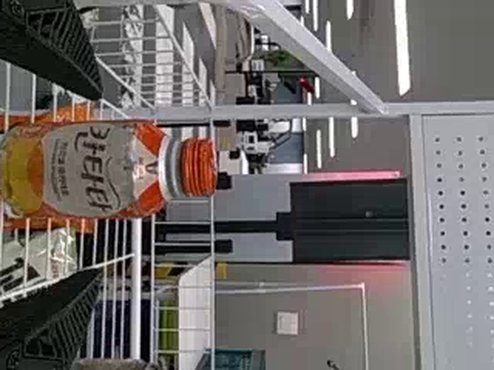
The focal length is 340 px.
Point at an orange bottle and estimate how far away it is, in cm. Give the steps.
Location: (96, 170)
Edges: (106, 122), (106, 218)
Size in pixels = 218 - 122 = 96 px
Real size ≈ 5.9 cm
Distance from the camera = focal length * real size / size in pixels = 340 * 5.9 / 96 = 20.9 cm
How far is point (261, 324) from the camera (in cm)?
198.7
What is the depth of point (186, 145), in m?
0.209
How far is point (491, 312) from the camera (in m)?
0.383
